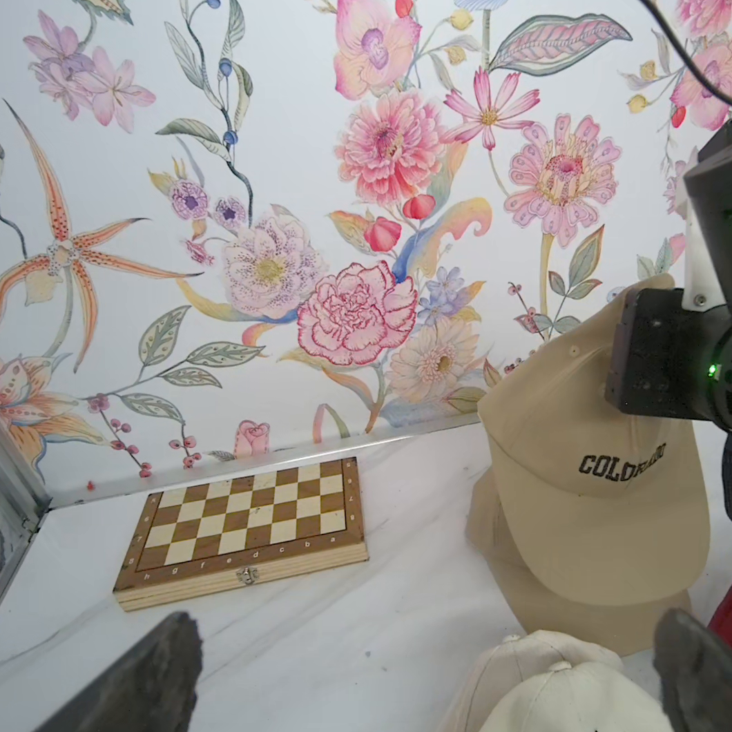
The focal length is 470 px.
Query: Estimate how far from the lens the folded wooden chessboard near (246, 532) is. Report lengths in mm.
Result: 479 millimetres
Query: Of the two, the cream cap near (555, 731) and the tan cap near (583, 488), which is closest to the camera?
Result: The cream cap
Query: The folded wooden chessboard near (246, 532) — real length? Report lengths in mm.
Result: 237 millimetres
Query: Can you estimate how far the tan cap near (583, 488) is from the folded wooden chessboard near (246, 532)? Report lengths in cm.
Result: 33.9 centimetres
